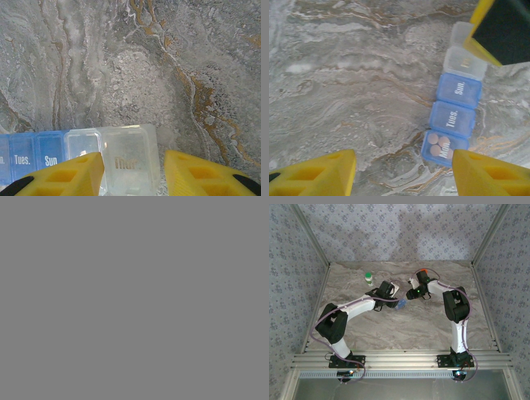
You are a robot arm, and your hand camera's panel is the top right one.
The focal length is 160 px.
The pill box at (454,118) on the left side of the tool?

no

Robot, how far forward along the gripper's pointing direction is the pill box at (454,118) from your fingertips, in millimeters?

57 millimetres

